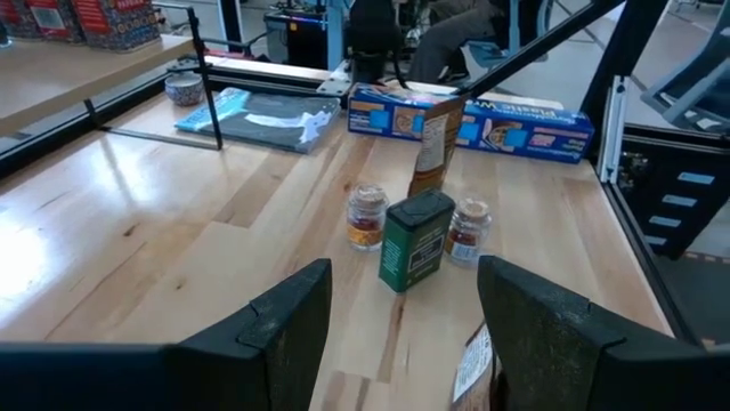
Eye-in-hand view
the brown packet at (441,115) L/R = right
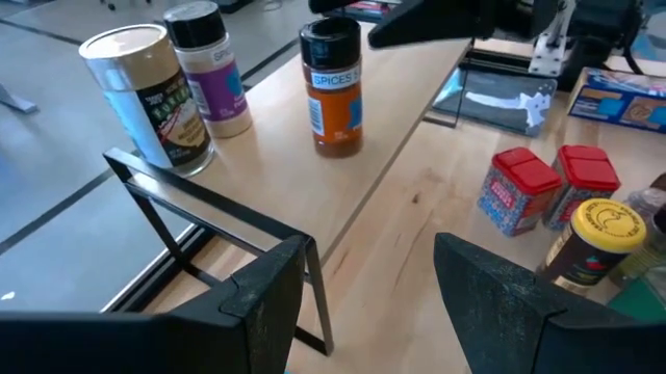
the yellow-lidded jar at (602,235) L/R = right
